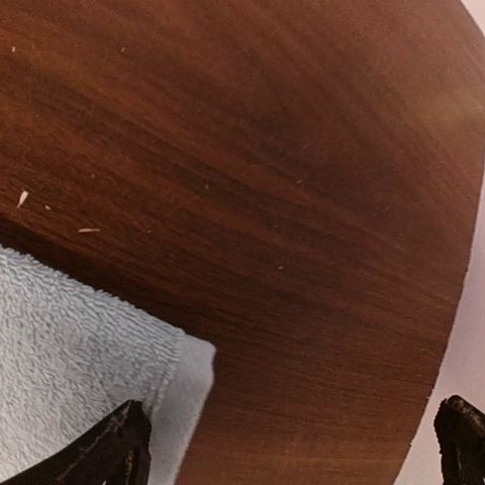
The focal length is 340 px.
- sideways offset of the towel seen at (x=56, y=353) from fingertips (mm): 70 to the left
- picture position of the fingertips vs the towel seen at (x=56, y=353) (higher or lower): lower
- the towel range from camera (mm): 81
